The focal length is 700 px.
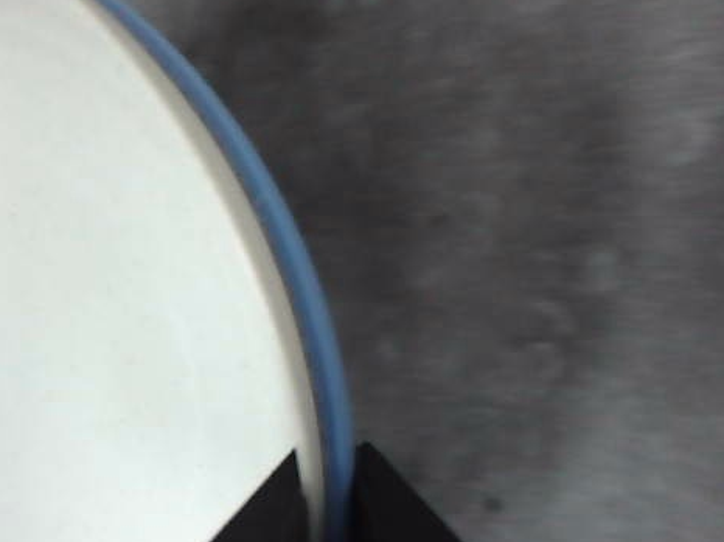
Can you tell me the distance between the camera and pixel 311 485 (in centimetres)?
10.7

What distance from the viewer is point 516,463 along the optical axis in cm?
19.9

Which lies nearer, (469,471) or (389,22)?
(469,471)

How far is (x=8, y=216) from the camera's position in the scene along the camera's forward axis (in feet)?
0.537

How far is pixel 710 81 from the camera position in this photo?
197 millimetres

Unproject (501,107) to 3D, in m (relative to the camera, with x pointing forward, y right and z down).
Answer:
(0.216, 0.042, -0.049)

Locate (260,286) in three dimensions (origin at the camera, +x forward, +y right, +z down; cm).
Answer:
(13.7, -2.0, 0.3)

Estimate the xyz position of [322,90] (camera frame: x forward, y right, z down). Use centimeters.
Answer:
(24.0, -1.4, -6.1)

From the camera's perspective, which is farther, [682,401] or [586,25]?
[586,25]

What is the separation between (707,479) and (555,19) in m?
0.136

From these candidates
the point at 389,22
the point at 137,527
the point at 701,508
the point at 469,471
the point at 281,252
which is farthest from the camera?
the point at 389,22

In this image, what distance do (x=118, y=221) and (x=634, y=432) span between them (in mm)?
142

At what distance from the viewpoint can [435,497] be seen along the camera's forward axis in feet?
0.677

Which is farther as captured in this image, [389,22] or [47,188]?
[389,22]

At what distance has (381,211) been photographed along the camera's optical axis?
8.88 inches

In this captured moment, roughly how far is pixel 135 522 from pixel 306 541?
71 mm

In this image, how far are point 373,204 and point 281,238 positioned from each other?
0.103 meters

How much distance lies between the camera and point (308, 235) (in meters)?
0.234

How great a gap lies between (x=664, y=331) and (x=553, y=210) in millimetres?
45

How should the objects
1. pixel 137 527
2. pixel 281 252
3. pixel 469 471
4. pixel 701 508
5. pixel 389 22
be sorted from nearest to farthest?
pixel 281 252
pixel 137 527
pixel 701 508
pixel 469 471
pixel 389 22

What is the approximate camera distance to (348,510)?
0.366 ft

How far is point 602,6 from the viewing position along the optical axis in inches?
8.29

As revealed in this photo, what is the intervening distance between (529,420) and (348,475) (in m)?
0.100
